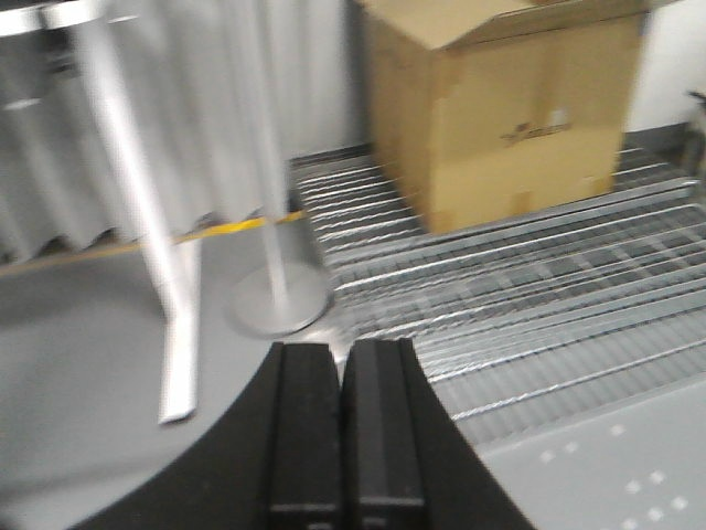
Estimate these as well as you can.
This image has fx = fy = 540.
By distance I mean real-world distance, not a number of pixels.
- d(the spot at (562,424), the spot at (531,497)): 0.17 m.
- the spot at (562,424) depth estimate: 1.08 m.
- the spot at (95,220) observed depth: 1.68 m.
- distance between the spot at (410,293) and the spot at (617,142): 0.59 m.
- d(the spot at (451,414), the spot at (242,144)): 0.97 m.
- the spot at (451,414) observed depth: 1.12 m.
